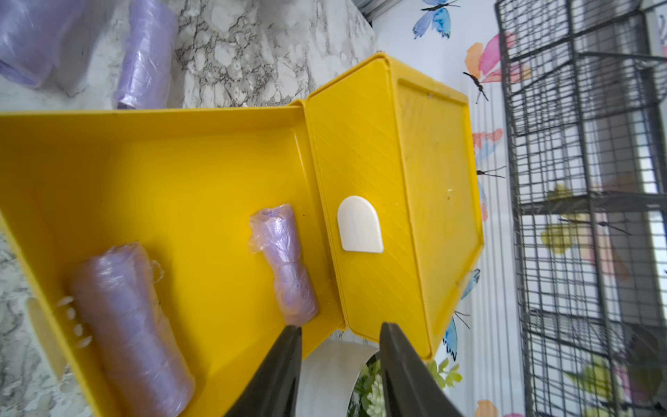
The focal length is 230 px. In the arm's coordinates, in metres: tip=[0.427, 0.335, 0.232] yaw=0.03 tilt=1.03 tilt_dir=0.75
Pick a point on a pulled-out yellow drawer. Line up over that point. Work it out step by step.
Pulled-out yellow drawer: at (180, 173)
Where the gripper would land: (200, 292)
Gap right in the image ≈ -0.019 m
Gap up in the image ≈ 0.085 m
Image right, in the arm's axes = (cos(yaw), sin(yaw)) = (cos(0.03), sin(0.03)) = (1.000, 0.030)
Image up, in the arm's axes = (-sin(yaw), cos(yaw)) = (-0.030, 1.000)
Move = gap right × image right + gap up × image up = -0.019 × (1.000, 0.030) + 0.085 × (-0.030, 1.000) = (-0.022, 0.084) m
New position = tip + move = (0.427, 0.335) + (-0.022, 0.084) = (0.405, 0.419) m
Distance to move = √((-0.022)² + 0.084²) = 0.087 m
Already lined up (within 0.02 m)? 0.087 ≥ 0.02, so no
